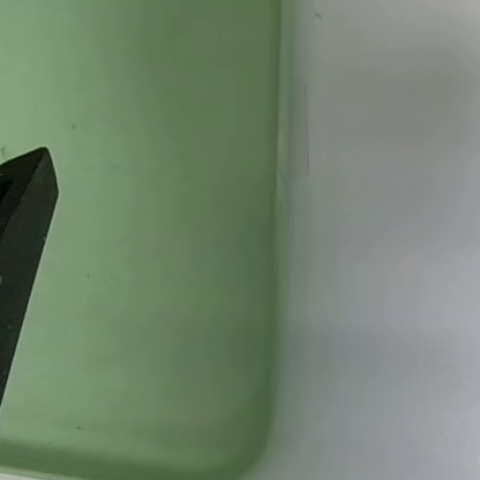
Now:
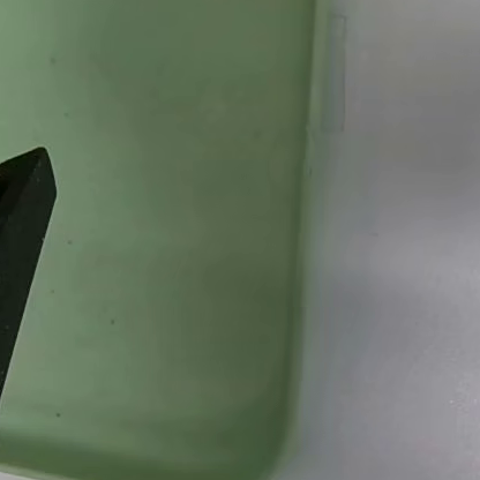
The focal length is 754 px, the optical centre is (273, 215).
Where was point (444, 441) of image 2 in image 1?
[404, 439]
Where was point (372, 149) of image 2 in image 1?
[331, 189]
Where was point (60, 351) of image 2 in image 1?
[76, 372]
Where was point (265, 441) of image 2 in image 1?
[252, 445]
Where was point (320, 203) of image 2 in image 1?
[291, 236]
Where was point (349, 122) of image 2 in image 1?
[312, 168]
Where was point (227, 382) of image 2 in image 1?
[218, 394]
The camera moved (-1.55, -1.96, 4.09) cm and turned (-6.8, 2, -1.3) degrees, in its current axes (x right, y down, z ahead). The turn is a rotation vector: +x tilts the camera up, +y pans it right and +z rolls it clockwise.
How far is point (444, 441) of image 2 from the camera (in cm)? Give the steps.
Match in image 1: (404, 439)
Lens distortion: small
With the camera's turn undone = (404, 439) rotated by (6.8, -2, 1.3) degrees = (370, 346)
Disparity in y = 346 - 441 = -95 px
Pixels from centre = 346 - 215 = 131 px
Depth = (focal length · move down - pixels from centre · move ahead) / disparity = (754 · (-1.96) - 131 · 4.09) / (-95) = (-1477.84 - 535.79) / (-95) = -2013.63 / (-95) = 21.2 cm
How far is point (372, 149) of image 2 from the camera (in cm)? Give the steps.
Match in image 1: (331, 189)
Lens distortion: small
With the camera's turn undone = (331, 189) rotated by (6.8, -2, 1.3) degrees = (307, 100)
Disparity in x = 307 - 372 = -65 px
Pixels from centre = 307 - 273 = 34 px
Depth = (focal length · move right - pixels from centre · move ahead) / disparity = (754 · (-1.55) - 34 · 4.09) / (-65) = (-1168.7 - 139.06) / (-65) = -1307.76 / (-65) = 20.1 cm
